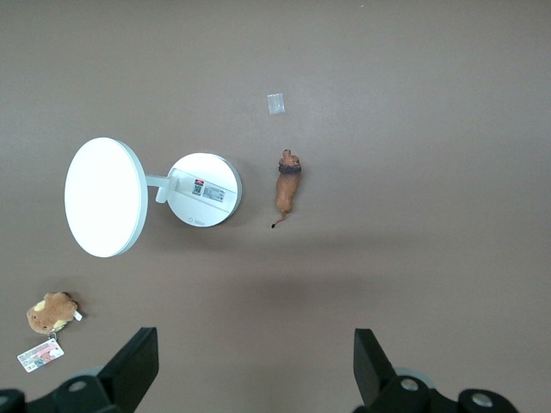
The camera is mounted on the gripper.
> What vertical jog, in the gripper's frame, puts the fingertips in line with the statue, in inches? Use a full sentence.
The TCP, moving up or down in the tool frame to center on the statue, needs to go 2.6 inches up.
> Which side of the fingers is the statue on, and how far over, in inches? Use a full sentence.
Taken left-right from the claw, the statue is located 0.9 inches right.
> How far is the statue from where the picture was taken, in inches? Use a full sentence.
The distance between the camera and the statue comes out to 19.3 inches.
